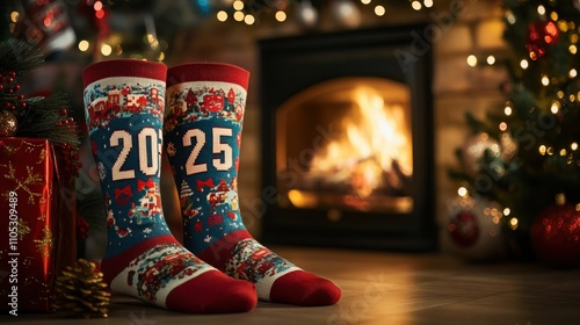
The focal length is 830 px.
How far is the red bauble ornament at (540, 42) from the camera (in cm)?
221.7
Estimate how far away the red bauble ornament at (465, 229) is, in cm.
228.1
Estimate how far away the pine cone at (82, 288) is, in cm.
121.1
